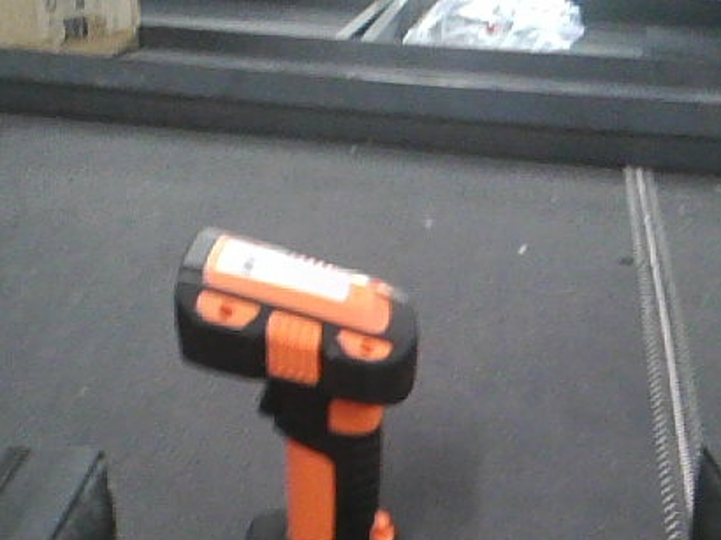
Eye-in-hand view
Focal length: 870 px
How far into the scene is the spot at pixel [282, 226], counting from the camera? 79.3 centimeters
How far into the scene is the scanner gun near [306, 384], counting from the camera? 35.7 centimeters
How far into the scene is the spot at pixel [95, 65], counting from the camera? 100.4 centimeters
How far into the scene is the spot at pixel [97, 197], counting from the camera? 84.8 centimeters
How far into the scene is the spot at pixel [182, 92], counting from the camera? 99.5 centimeters
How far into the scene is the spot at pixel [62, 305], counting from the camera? 67.8 centimeters
